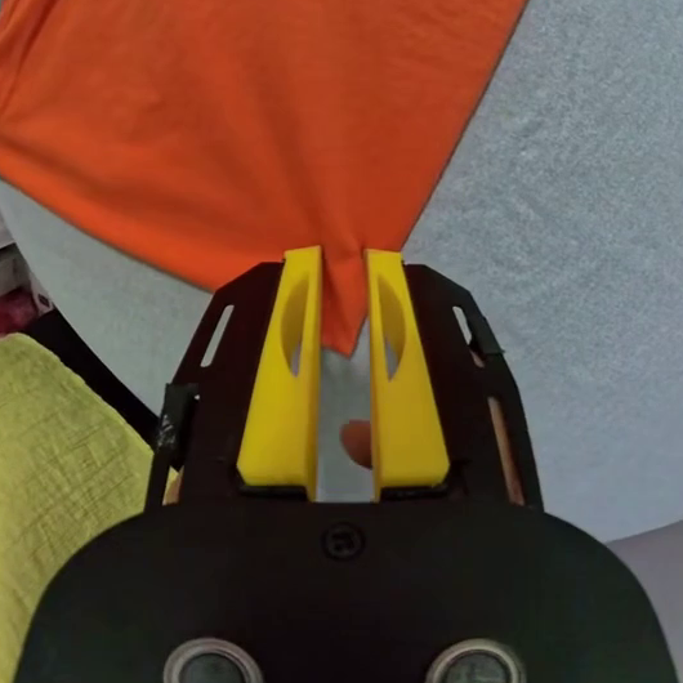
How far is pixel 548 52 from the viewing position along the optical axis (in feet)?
0.535

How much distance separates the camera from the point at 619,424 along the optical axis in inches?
13.26

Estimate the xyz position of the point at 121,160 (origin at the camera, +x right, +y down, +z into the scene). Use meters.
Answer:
(-0.182, -0.137, 0.233)

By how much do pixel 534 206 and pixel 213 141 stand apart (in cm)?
24.4

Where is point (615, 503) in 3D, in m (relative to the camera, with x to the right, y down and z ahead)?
(0.404, 0.268, 0.427)

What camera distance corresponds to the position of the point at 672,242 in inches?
8.61

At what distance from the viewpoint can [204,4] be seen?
161 mm

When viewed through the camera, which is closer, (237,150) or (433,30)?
(433,30)

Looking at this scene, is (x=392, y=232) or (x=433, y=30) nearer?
(x=433, y=30)

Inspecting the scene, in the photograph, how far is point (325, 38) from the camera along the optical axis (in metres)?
0.172

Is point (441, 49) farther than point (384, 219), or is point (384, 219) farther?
point (384, 219)

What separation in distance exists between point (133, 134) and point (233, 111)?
92 millimetres

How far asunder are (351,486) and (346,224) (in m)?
0.342

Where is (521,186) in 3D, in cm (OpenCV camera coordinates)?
(13.2, -10.8, 22.1)

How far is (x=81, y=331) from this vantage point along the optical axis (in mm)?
385

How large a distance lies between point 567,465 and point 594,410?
0.096 m

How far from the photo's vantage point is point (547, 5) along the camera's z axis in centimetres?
14.3

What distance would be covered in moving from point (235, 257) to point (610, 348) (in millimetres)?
350

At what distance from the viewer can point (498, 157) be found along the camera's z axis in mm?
213

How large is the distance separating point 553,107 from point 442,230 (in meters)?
0.123

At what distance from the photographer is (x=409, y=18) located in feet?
0.519
